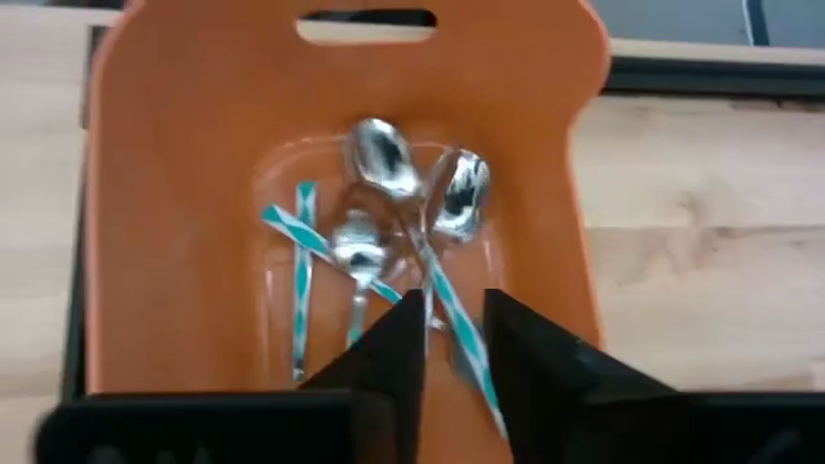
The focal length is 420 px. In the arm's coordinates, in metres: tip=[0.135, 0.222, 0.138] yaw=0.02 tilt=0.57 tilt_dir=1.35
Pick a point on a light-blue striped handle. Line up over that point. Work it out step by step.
Light-blue striped handle: pixel (276, 217)
Going straight down, the gripper lands at: (397, 317)
Offset right in the image ~ -0.070 m
Offset up in the image ~ 0.054 m
Image right, in the arm's axes = (cos(yaw), sin(yaw)) = (cos(0.02), sin(0.02)) = (1.000, 0.020)
Image up, in the arm's axes = (-sin(yaw), cos(yaw)) = (-0.020, 1.000)
Move = offset right * image right + offset up * image up = -0.070 * (1.000, 0.020) + 0.054 * (-0.020, 1.000) = (-0.071, 0.053) m
Goal = tip + move = (0.135, 0.222) + (-0.071, 0.053) = (0.064, 0.275) m
Length of the move = sqrt((-0.071)**2 + 0.053**2) = 0.089 m
Lined up before moving (within 0.02 m)? 0.089 >= 0.02, so no
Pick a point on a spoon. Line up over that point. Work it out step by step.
Spoon: pixel (359, 246)
Going straight down, the gripper lands at: (397, 317)
Offset right in the image ~ -0.024 m
Offset up in the image ~ 0.038 m
Image right, in the arm's axes = (cos(yaw), sin(yaw)) = (cos(0.02), sin(0.02)) = (1.000, 0.020)
Image up, in the arm's axes = (-sin(yaw), cos(yaw)) = (-0.020, 1.000)
Move = offset right * image right + offset up * image up = -0.024 * (1.000, 0.020) + 0.038 * (-0.020, 1.000) = (-0.025, 0.038) m
Goal = tip + move = (0.135, 0.222) + (-0.025, 0.038) = (0.110, 0.260) m
Length of the move = sqrt((-0.025)**2 + 0.038**2) = 0.045 m
Lined up before moving (within 0.02 m)? 0.045 >= 0.02, so no
